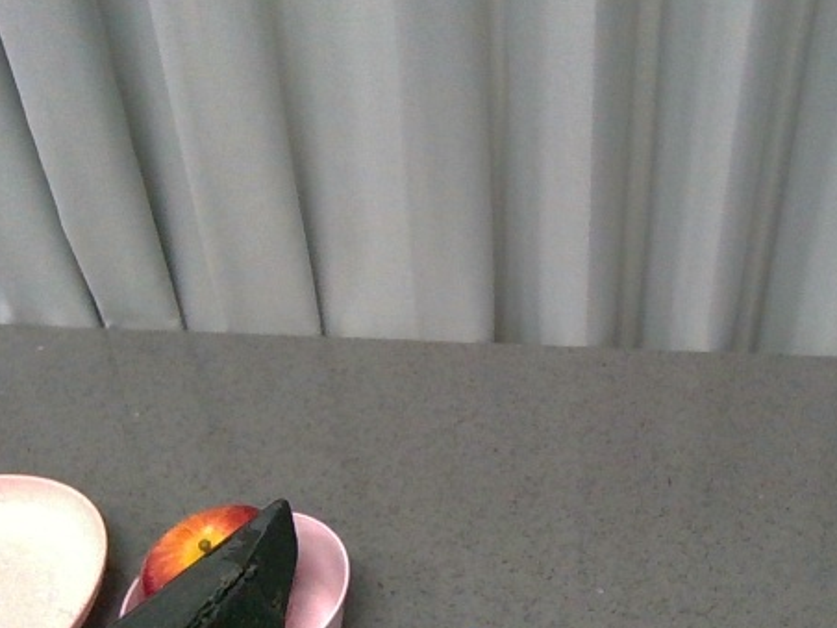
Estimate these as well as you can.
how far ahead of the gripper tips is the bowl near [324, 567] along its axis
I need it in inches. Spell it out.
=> nine inches
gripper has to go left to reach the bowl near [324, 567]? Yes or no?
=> yes
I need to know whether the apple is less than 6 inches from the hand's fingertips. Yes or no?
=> no
